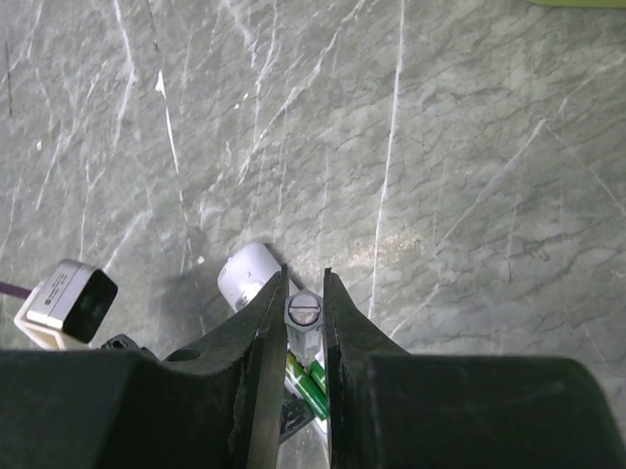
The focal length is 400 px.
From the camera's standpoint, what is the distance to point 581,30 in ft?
0.67

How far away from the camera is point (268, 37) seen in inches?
11.67

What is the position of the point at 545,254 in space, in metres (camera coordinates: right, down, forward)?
(0.122, 0.011, 0.204)

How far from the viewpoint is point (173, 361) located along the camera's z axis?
0.224 ft

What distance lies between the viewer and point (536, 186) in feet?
0.68

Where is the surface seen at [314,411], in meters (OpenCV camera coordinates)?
(0.001, 0.103, 0.232)

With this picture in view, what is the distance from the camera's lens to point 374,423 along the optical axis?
0.105 feet

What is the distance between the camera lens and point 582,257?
0.644 feet

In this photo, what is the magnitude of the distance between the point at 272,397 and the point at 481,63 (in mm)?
219

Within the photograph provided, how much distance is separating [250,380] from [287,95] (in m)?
0.25

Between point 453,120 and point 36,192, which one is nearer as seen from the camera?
point 453,120

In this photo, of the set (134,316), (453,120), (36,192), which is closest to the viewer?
(453,120)

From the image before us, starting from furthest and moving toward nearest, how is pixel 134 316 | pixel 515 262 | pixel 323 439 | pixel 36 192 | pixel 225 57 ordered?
pixel 36 192
pixel 134 316
pixel 225 57
pixel 323 439
pixel 515 262

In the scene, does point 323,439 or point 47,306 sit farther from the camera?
point 323,439

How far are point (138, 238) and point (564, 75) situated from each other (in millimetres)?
325

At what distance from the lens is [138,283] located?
0.34 m

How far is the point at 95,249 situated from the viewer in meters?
0.36

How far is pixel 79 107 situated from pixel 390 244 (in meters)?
0.34

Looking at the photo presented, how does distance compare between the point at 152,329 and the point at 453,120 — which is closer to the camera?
the point at 453,120

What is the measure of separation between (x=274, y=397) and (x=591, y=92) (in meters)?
0.22

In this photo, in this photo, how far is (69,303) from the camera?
23.2 centimetres

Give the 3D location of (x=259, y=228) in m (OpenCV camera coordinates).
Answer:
(-0.038, -0.004, 0.285)

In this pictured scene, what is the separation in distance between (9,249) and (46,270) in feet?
0.24
